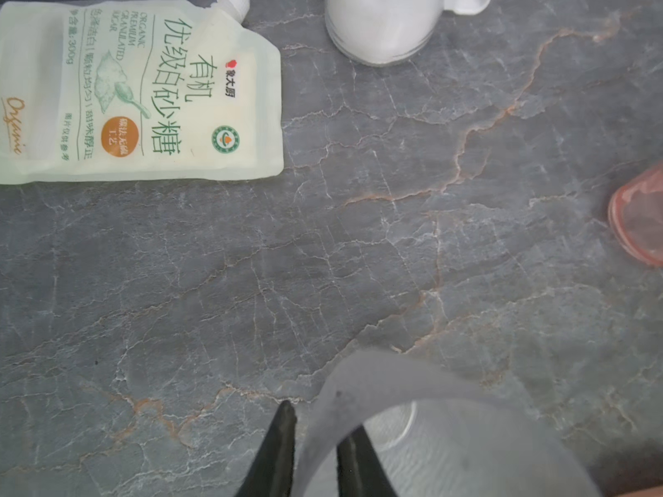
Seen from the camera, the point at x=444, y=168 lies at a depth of 8 in.
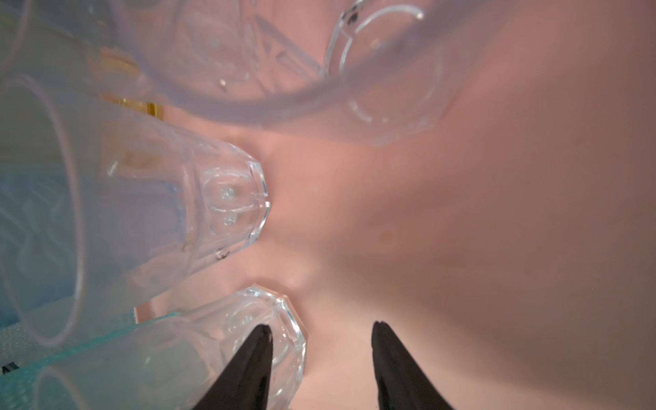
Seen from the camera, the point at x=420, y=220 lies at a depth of 4 in.
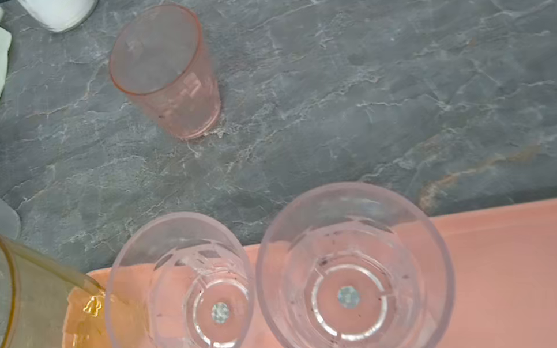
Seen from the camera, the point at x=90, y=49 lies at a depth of 16 in.
